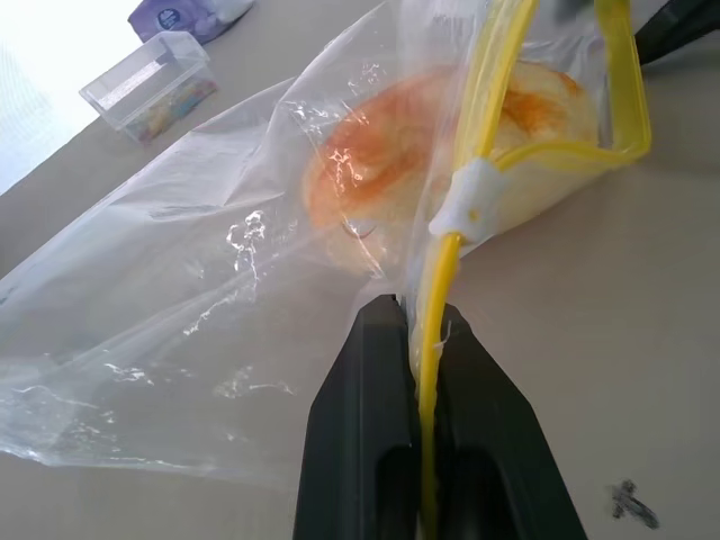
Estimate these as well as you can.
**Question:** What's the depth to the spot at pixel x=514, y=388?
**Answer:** 6.3 cm

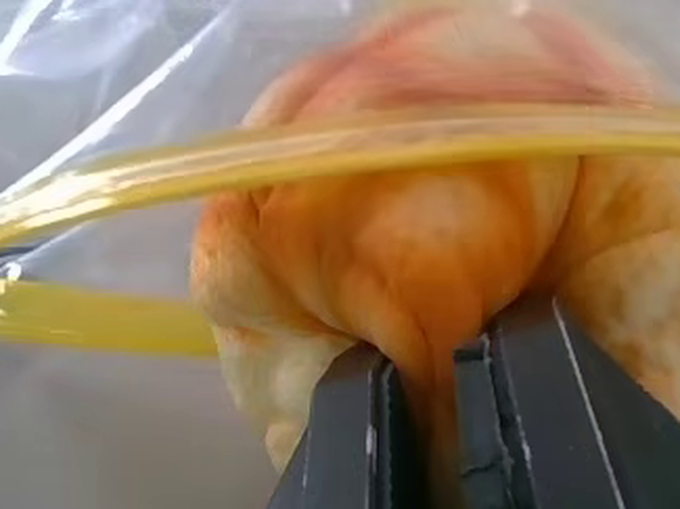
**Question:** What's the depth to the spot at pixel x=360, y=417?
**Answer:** 7.4 cm

